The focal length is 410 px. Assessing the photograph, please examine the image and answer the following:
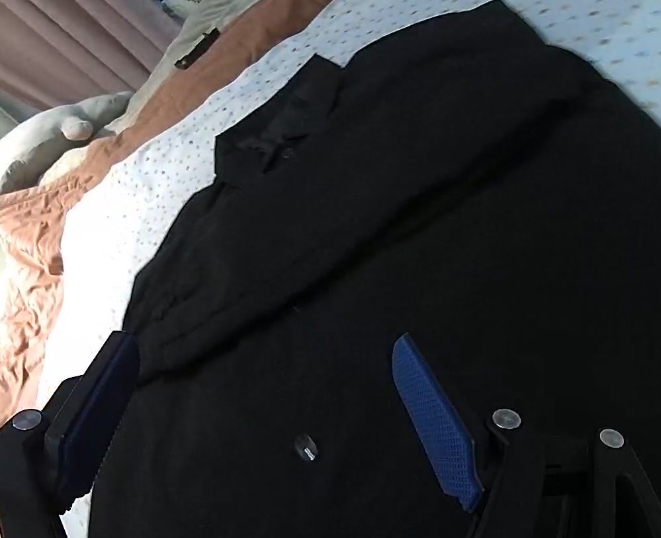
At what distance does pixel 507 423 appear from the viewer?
7.8cm

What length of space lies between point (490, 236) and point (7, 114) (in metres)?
1.86

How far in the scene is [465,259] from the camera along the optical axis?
0.22 meters

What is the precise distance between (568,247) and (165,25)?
1.50m

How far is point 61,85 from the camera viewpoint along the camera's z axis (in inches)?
51.15

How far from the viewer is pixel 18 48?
43.58 inches

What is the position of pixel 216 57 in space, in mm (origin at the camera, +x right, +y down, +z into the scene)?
(-199, -380, 666)

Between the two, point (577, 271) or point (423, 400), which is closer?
point (423, 400)

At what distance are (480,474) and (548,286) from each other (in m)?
0.15

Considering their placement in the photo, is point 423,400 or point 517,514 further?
point 423,400

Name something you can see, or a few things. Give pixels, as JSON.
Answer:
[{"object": "black shirt", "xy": [436, 245]}, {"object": "orange quilt", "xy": [31, 259]}]

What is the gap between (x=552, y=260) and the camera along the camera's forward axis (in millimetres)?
194

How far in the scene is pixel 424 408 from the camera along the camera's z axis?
101 mm

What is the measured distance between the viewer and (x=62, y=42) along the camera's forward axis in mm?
1139

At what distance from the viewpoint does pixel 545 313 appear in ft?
0.61

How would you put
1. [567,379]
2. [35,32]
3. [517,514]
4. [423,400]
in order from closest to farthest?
[517,514] → [423,400] → [567,379] → [35,32]

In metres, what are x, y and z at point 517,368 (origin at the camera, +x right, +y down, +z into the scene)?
(0.090, 0.049, 0.182)

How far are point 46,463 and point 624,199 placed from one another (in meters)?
0.25
